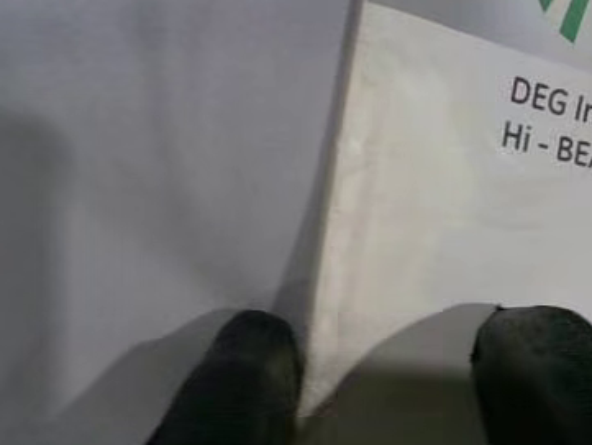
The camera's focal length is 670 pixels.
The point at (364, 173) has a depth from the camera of 104 millimeters.
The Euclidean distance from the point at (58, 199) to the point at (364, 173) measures 47 millimeters.
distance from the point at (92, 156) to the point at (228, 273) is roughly 27 millimeters
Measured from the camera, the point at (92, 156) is 104 millimeters away.
